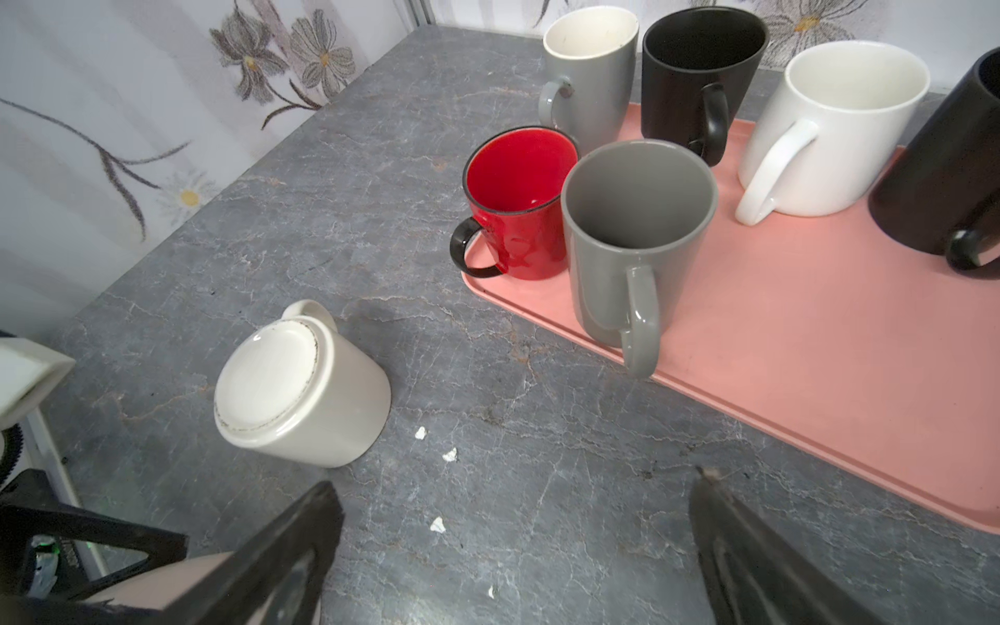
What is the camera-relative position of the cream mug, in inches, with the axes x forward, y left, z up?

[8.4, 5.3, -2.0]

